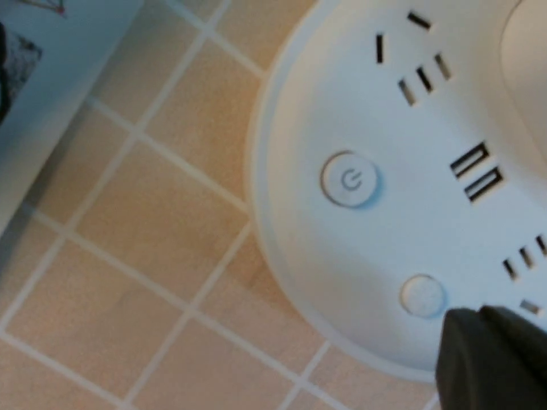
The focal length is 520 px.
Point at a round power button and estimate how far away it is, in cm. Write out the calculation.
Position in the image: (350, 177)
Edge pixels: (323, 167), (373, 192)
Apparent size = sqrt((373 - 323)**2 + (192 - 167)**2) = 56 px
Physical size ~ 1.6 cm
Depth = focal length * physical size / apparent size = 520 * 1.6 / 56 = 14.9 cm
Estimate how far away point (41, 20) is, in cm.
15.6
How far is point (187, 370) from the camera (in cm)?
18.1
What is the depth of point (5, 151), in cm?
15.8
